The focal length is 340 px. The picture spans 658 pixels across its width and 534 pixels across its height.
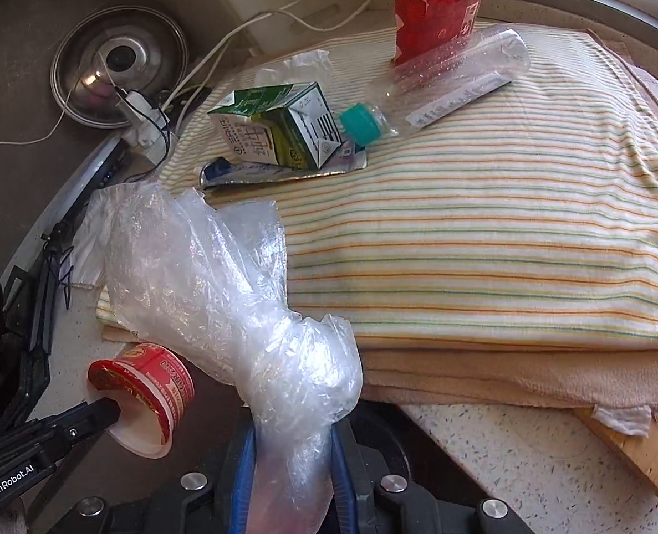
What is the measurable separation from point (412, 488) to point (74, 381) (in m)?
0.373

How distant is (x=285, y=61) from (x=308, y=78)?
0.036m

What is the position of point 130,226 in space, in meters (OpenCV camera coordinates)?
(-0.079, -0.019, 0.121)

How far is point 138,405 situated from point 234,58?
0.633 meters

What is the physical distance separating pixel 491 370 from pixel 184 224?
0.154 m

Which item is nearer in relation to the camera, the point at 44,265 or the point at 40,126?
the point at 44,265

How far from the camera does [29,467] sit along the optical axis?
0.115 m

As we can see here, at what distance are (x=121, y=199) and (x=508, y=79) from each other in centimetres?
52.9

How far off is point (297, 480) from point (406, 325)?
0.103m

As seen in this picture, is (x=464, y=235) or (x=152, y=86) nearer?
(x=464, y=235)

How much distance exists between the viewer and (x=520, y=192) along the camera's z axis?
0.605 feet

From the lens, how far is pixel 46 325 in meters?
0.342

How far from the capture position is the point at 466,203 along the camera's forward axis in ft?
0.637

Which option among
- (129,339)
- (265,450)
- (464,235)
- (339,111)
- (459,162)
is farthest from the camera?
(339,111)

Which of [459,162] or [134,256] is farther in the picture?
[459,162]

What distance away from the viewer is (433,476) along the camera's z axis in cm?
15.1

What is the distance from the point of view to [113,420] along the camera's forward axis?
17.1 centimetres

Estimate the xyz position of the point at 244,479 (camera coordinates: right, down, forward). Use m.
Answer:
(-0.021, 0.054, 0.073)

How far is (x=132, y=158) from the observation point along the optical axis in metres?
0.521

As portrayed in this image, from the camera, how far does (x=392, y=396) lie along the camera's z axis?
174mm

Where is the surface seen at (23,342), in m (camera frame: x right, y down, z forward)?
(-0.447, 0.089, 0.343)

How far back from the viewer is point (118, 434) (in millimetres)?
175

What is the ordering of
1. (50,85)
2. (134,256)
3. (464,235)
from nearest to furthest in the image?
(134,256) → (464,235) → (50,85)
